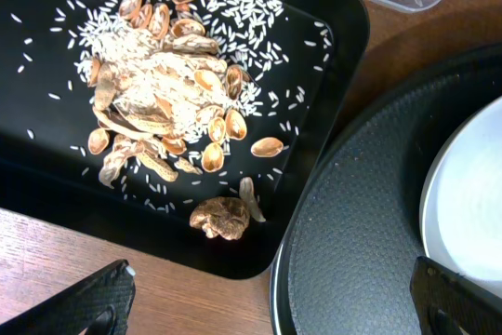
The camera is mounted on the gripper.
**State the lateral offset of the black tray located at [33, 184] with respect to the gripper tips. (in cm) Return JSON. Positive means right.**
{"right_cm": -16.0}

**tool tip to the smooth round plate located at [495, 201], distance please
(in cm) Return JSON.**
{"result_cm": 22.0}

**What is the depth value of the black tray located at [33, 184] in cm? Return JSON.**
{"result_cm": 19.9}

